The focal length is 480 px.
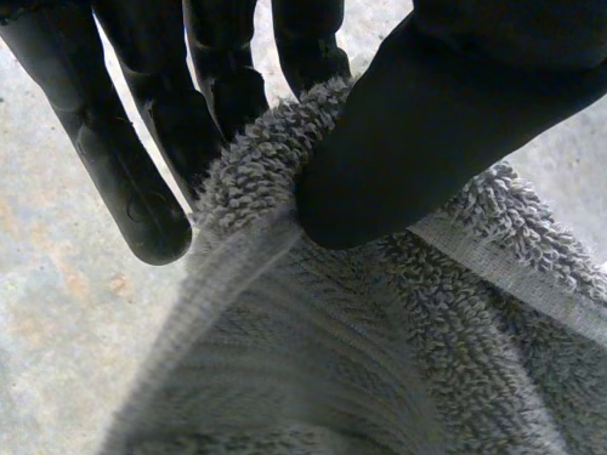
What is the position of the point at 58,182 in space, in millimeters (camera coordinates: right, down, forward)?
(-379, -70, 731)

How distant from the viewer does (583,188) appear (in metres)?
0.983

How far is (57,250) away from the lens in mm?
718

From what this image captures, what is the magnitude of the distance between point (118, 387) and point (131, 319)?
0.348 feet

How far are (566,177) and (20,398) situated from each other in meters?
1.057

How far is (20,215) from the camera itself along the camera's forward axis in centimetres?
71.0

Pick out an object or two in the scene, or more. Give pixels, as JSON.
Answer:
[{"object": "towel", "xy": [386, 385]}]

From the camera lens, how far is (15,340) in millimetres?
687

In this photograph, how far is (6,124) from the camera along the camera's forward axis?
72.0cm

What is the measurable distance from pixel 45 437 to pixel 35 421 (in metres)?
0.028

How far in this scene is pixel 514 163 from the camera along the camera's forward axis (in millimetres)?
949

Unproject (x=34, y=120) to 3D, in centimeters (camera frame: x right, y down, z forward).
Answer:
(-41.6, -16.5, 73.1)

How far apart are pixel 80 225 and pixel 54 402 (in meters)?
0.272

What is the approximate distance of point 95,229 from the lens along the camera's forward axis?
2.416 ft

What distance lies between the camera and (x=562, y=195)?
96.8cm
